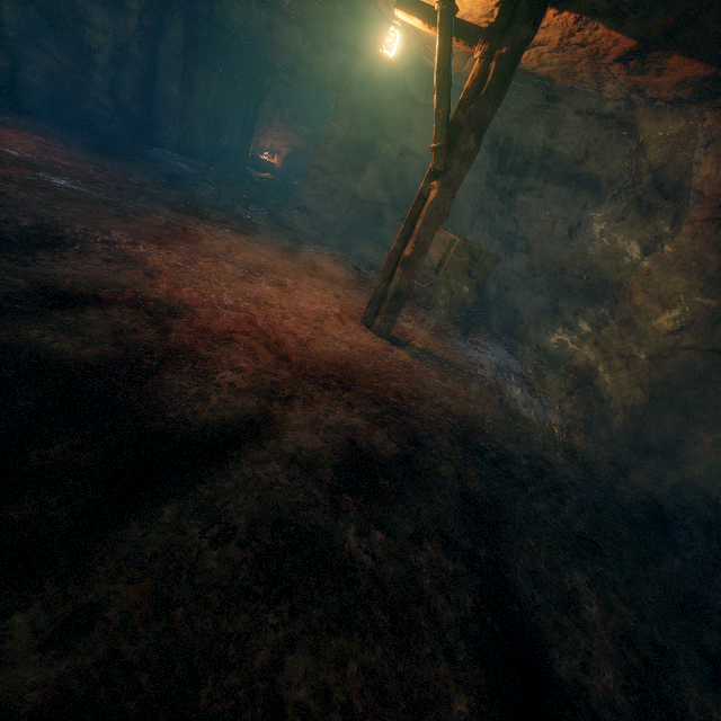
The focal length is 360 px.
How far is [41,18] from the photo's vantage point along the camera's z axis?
1015 cm

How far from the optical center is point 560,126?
902 centimetres

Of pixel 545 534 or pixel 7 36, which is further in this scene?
pixel 7 36

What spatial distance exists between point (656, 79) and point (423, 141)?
26.8 feet

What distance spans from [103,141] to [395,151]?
9026 millimetres

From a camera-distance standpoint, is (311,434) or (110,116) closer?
(311,434)

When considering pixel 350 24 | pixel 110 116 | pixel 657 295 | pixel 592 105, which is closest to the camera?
pixel 657 295

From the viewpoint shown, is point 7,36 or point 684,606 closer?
point 684,606

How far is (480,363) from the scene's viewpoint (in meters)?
6.80

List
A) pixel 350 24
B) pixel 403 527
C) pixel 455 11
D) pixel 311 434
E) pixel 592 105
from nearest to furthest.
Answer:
pixel 403 527, pixel 311 434, pixel 455 11, pixel 592 105, pixel 350 24

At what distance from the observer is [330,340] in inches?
202

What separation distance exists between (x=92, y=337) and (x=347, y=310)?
3.85m

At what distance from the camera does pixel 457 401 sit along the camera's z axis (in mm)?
5207

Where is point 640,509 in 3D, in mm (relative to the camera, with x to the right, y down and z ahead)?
(3495, 1863, 4500)

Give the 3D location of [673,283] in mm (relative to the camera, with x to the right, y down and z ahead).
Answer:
(4929, -1217, 5684)

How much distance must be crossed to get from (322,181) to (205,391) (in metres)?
11.9

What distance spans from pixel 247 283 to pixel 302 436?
3.37 metres

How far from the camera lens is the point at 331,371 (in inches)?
176

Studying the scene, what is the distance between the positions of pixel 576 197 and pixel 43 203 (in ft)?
38.5

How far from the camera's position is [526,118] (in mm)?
9602

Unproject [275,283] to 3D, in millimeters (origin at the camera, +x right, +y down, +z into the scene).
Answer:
(-1462, -1326, 6195)

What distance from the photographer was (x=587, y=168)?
8883 mm

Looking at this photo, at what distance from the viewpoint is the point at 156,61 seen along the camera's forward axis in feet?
41.1
